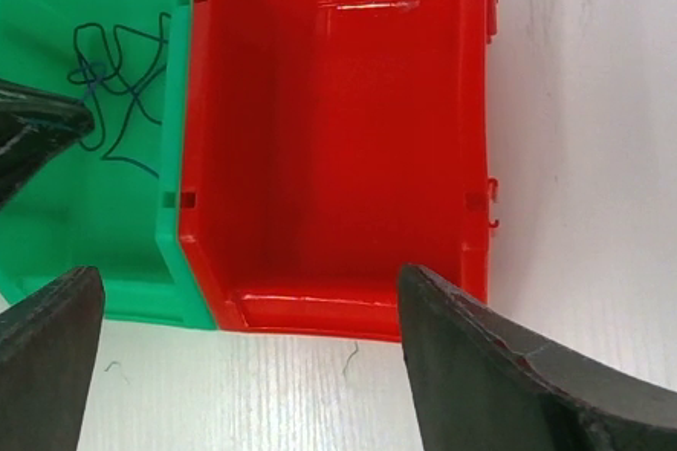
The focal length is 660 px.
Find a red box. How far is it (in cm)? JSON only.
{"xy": [338, 181], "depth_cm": 33.1}
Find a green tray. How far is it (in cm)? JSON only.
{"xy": [90, 214], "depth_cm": 38.1}
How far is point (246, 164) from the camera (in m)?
0.31
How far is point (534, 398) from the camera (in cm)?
7.7
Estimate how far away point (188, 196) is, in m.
0.27
